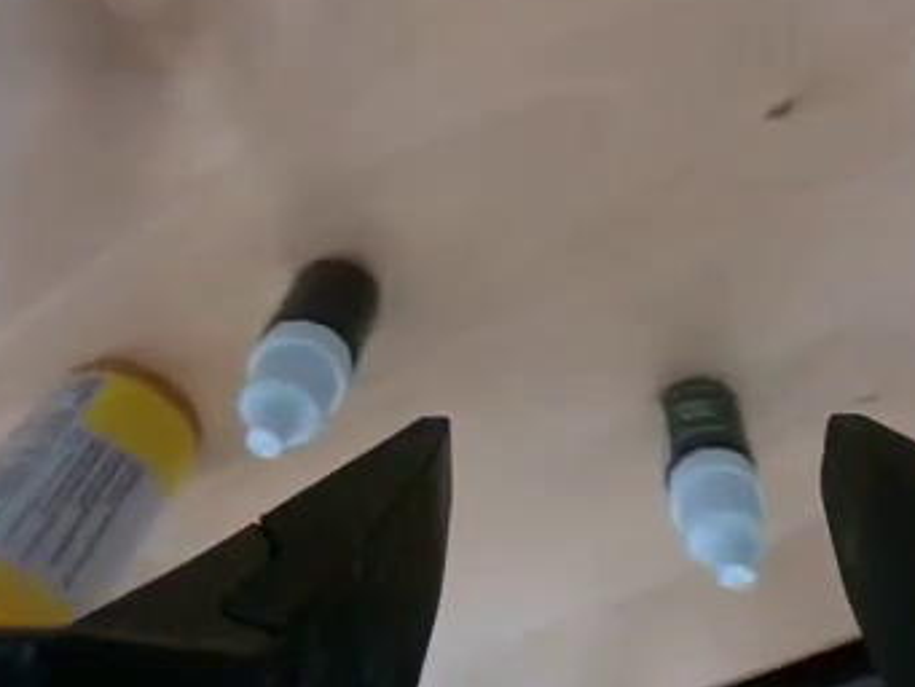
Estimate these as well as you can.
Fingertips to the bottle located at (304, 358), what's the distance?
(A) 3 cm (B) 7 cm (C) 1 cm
B
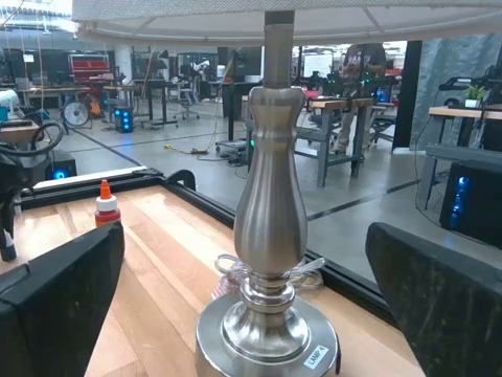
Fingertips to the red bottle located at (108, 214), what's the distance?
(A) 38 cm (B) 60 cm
A
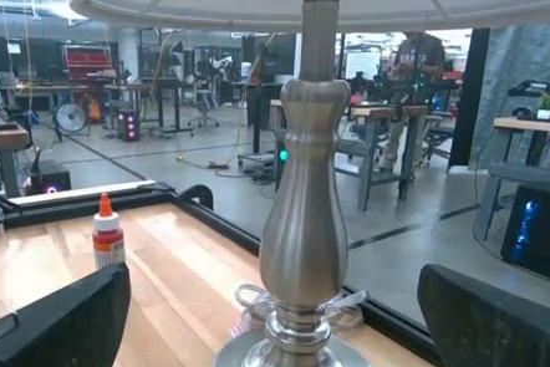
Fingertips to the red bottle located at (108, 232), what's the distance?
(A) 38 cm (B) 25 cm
A
